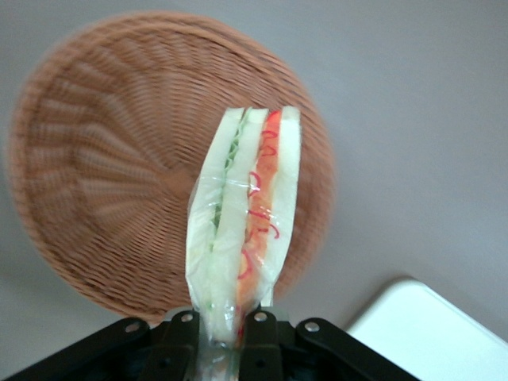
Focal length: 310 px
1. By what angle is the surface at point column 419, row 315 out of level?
0°
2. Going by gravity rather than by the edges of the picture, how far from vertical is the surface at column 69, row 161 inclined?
41°
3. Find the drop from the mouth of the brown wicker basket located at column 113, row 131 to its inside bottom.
5.0cm
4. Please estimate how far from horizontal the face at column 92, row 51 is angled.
58°
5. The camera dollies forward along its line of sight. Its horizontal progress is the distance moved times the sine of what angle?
16°
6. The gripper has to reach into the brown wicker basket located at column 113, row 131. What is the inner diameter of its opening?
26.8cm
